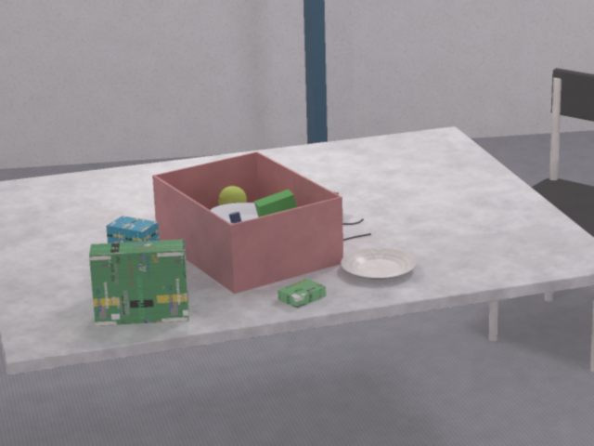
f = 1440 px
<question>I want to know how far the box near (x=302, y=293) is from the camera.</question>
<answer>3.23 metres.</answer>
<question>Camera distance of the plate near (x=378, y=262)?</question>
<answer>3.43 metres.</answer>
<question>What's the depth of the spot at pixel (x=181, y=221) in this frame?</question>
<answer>About 3.46 metres from the camera.</answer>
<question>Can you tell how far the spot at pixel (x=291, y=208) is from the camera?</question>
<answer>3.44 metres from the camera.</answer>
